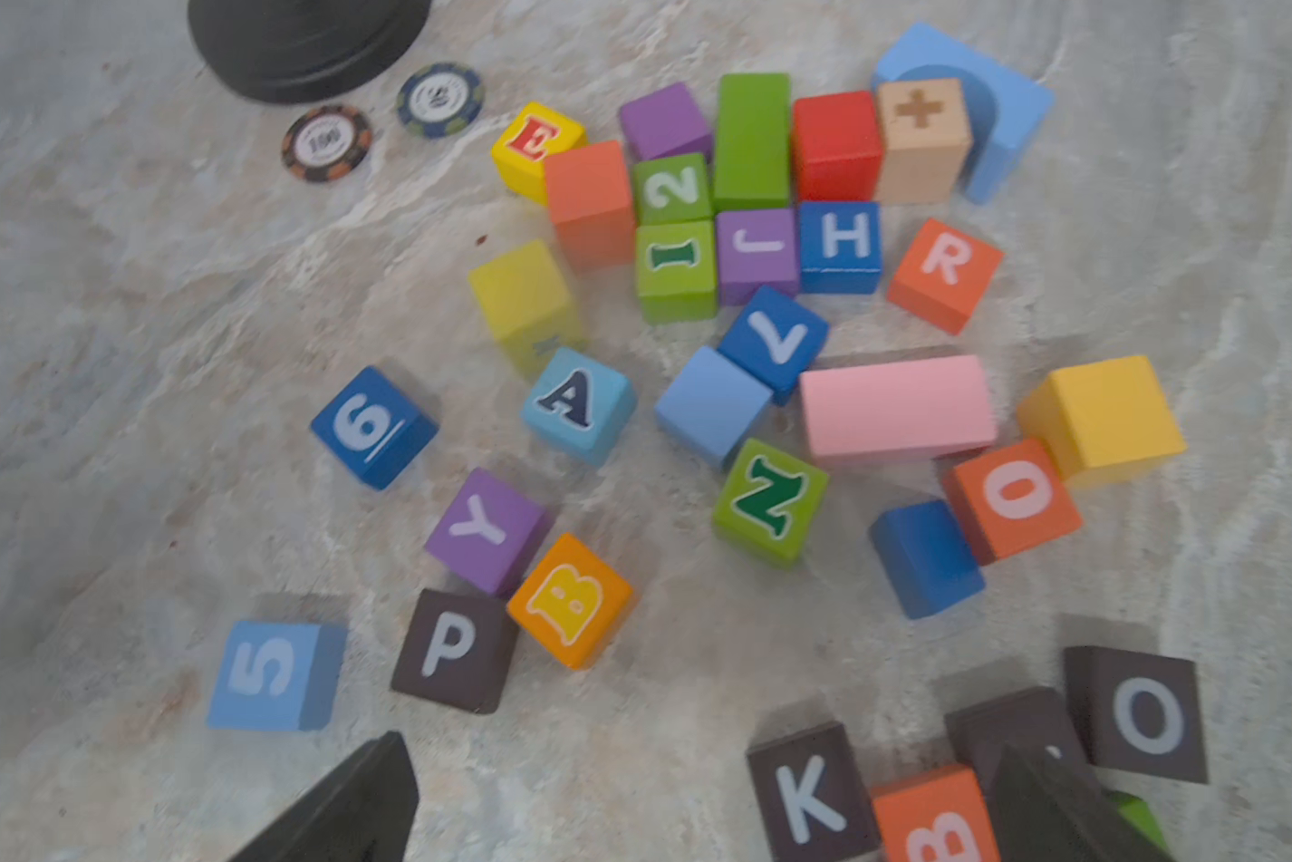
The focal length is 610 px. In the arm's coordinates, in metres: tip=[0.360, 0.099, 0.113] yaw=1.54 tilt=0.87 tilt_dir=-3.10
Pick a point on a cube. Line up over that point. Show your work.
Cube: pixel (372, 424)
Where the gripper would land: (729, 737)
Offset right in the image ≈ -0.126 m
Offset up in the image ≈ 0.094 m
Image right, in the arm's axes = (cos(yaw), sin(yaw)) = (cos(1.54), sin(1.54)) = (0.031, 1.000)
Image up, in the arm's axes = (-sin(yaw), cos(yaw)) = (-1.000, 0.031)
Move = offset right * image right + offset up * image up = -0.126 * (0.031, 1.000) + 0.094 * (-1.000, 0.031) = (-0.098, -0.123) m
Target = tip + move = (0.360, 0.099) + (-0.098, -0.123) = (0.262, -0.024) m
Distance to move = sqrt((-0.098)^2 + (-0.123)^2) = 0.157 m
Lined up before the move (within 0.02 m)? 0.157 >= 0.02, so no
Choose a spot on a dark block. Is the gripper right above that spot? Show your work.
Dark block: pixel (819, 821)
Where the gripper would land: (729, 737)
Offset right in the image ≈ 0.025 m
Offset up in the image ≈ -0.018 m
Image right, in the arm's axes = (cos(yaw), sin(yaw)) = (cos(1.54), sin(1.54)) = (0.031, 1.000)
Image up, in the arm's axes = (-sin(yaw), cos(yaw)) = (-1.000, 0.031)
Move = offset right * image right + offset up * image up = 0.025 * (0.031, 1.000) + (-0.018) * (-1.000, 0.031) = (0.019, 0.024) m
Target = tip + move = (0.360, 0.099) + (0.019, 0.024) = (0.379, 0.123) m
Distance to move = sqrt(0.019^2 + 0.024^2) = 0.031 m
Lined up (within 0.02 m)? 0.031 >= 0.02, so no
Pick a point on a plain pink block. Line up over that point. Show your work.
Plain pink block: pixel (885, 413)
Where the gripper would land: (729, 737)
Offset right in the image ≈ 0.054 m
Offset up in the image ≈ 0.093 m
Image right, in the arm's axes = (cos(yaw), sin(yaw)) = (cos(1.54), sin(1.54)) = (0.031, 1.000)
Image up, in the arm's axes = (-sin(yaw), cos(yaw)) = (-1.000, 0.031)
Move = offset right * image right + offset up * image up = 0.054 * (0.031, 1.000) + 0.093 * (-1.000, 0.031) = (-0.091, 0.057) m
Target = tip + move = (0.360, 0.099) + (-0.091, 0.057) = (0.269, 0.156) m
Distance to move = sqrt((-0.091)^2 + 0.057^2) = 0.107 m
Lined up before the move (within 0.02 m)? 0.107 >= 0.02, so no
